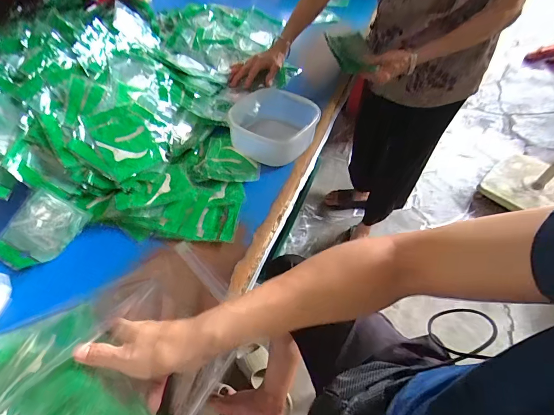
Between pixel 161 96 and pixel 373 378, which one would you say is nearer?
pixel 373 378

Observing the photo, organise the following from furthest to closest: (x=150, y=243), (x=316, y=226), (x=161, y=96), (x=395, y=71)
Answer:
(x=316, y=226) → (x=395, y=71) → (x=161, y=96) → (x=150, y=243)

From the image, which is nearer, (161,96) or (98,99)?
(98,99)

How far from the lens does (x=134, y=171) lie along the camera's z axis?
57.9 cm

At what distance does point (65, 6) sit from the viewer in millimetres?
736

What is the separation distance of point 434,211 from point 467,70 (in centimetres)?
75.8

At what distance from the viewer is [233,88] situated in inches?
31.95

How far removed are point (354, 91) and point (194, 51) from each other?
0.459 m

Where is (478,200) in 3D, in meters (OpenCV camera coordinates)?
(0.858, -0.032, 1.487)

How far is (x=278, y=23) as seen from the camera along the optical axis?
104.3cm

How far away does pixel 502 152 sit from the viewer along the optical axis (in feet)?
5.541

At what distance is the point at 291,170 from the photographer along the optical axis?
631mm

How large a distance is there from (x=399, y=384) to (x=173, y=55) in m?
0.882

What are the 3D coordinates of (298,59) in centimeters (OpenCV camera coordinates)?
(6.9, -51.6, 112.4)

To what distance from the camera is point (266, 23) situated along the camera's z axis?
3.392ft

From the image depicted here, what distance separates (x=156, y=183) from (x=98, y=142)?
130mm

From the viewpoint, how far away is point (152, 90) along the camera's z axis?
65.8 cm

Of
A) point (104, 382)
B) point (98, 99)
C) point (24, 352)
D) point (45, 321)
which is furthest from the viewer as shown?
point (98, 99)

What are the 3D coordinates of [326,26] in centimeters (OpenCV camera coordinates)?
(15.5, -58.6, 105.6)

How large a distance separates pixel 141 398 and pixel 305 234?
113.5 centimetres

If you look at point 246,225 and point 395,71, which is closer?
point 246,225

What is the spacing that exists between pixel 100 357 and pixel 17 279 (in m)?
0.265

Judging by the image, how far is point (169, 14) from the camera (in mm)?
1079
